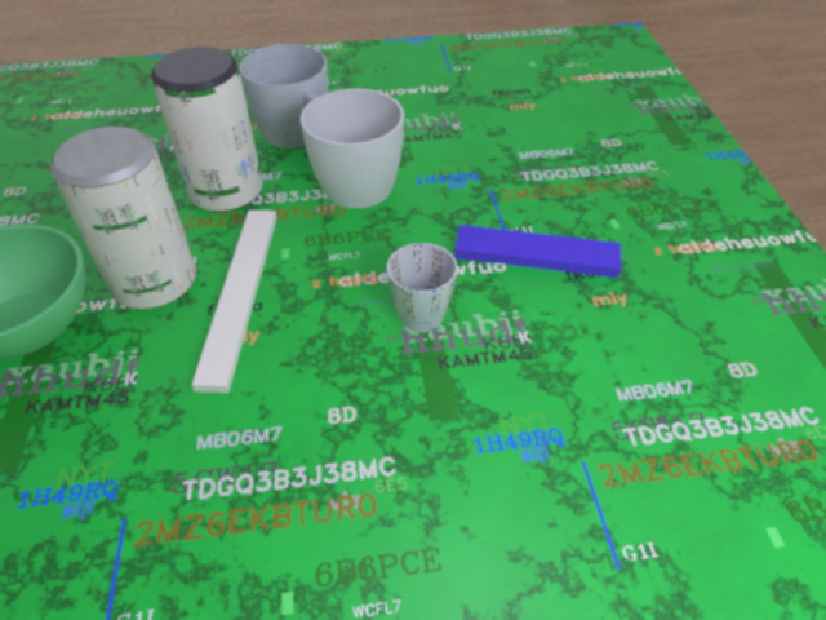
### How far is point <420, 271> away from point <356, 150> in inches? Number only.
4.6

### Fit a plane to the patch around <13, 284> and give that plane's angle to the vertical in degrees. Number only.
42

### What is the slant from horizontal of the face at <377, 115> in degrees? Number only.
85

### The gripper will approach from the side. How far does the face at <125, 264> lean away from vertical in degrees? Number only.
0

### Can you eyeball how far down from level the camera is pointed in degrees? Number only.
48

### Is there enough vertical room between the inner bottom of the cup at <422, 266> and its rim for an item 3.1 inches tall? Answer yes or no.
No

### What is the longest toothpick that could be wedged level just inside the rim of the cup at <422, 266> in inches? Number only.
1.8

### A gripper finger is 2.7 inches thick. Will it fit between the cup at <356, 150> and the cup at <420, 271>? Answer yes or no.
Yes

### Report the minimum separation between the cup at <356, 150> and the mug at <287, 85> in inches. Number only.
0.3

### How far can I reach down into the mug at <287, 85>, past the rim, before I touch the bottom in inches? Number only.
2.4

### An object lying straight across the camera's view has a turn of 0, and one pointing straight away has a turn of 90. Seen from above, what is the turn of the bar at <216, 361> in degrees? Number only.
88

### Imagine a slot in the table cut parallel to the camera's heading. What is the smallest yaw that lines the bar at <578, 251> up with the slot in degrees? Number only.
79

